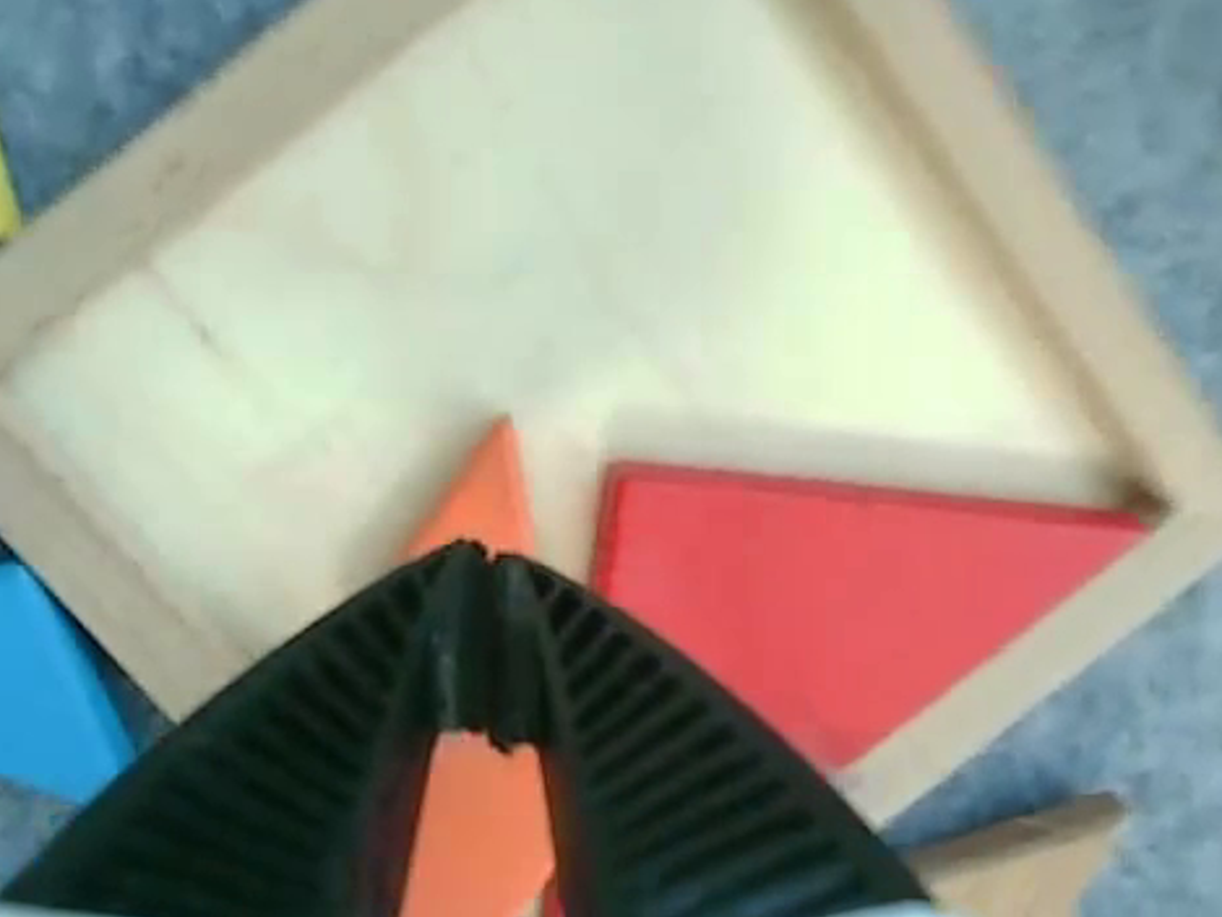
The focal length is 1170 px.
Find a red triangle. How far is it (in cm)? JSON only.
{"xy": [837, 603], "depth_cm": 14.3}
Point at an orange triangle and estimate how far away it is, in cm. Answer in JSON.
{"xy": [478, 871], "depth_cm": 14.4}
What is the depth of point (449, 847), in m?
0.143
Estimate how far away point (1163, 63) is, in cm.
14.7
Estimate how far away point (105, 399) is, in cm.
13.7
